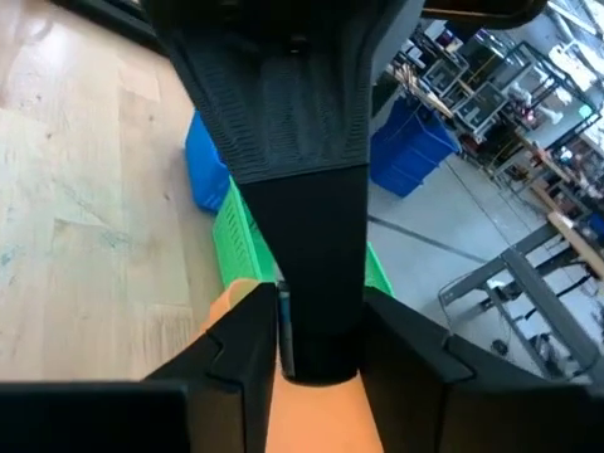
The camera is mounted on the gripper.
**Find the distance between point column 578, row 342 and the camera. Use inches.**
Approx. 85.5 in

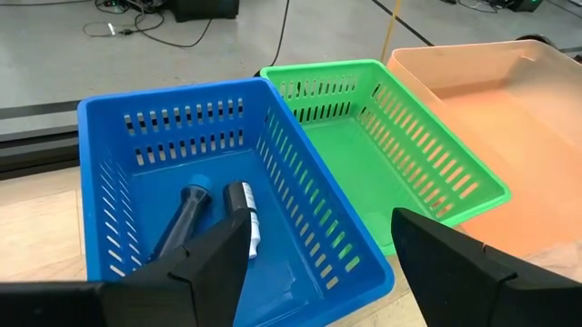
**Find the distance between point column 186, row 74 and the camera. Use inches.**
Approx. 63.7 in

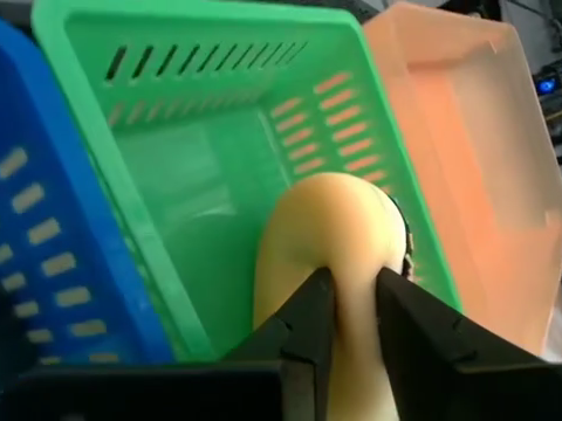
**Find the distance between point column 384, row 174 and the camera. Use inches.**
Approx. 5.9 in

